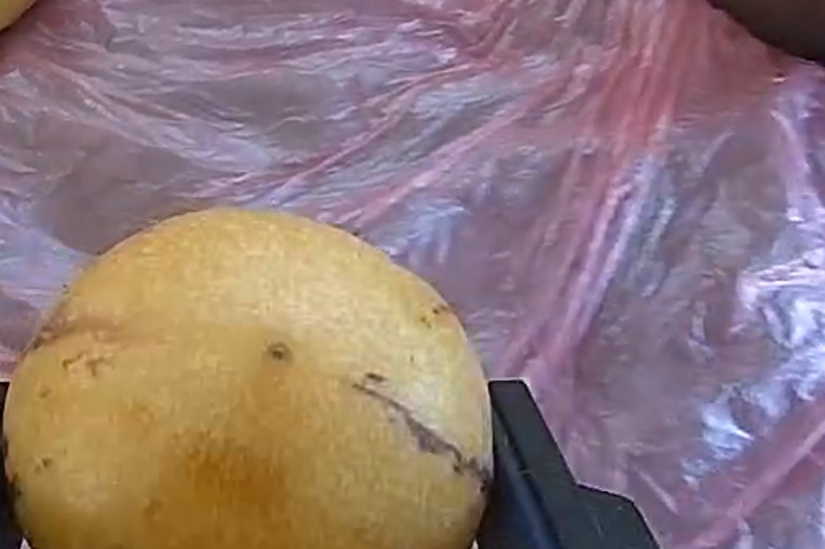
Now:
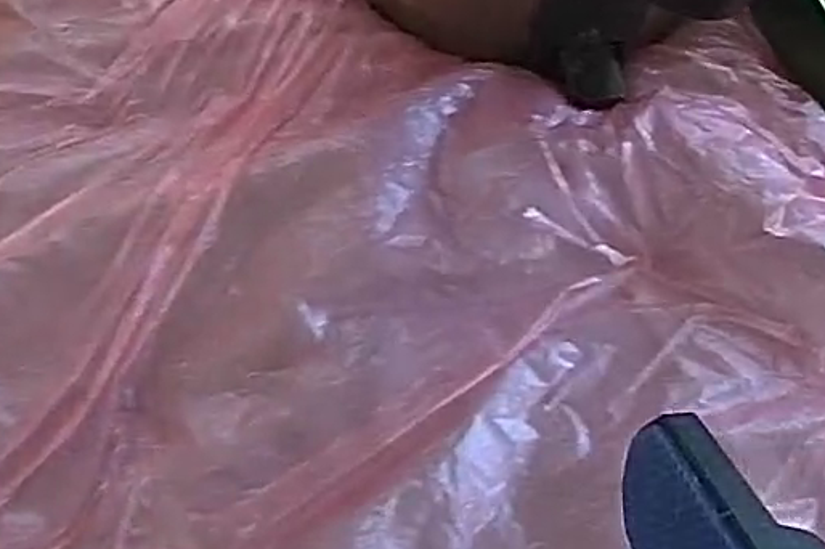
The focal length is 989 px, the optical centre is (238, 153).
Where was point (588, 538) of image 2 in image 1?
out of view
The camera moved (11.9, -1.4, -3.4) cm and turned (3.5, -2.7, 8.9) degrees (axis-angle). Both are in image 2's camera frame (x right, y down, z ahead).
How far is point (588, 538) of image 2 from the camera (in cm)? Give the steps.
Same point in image 1: out of view, so can't triangulate
Depth by eye: about 20.2 cm
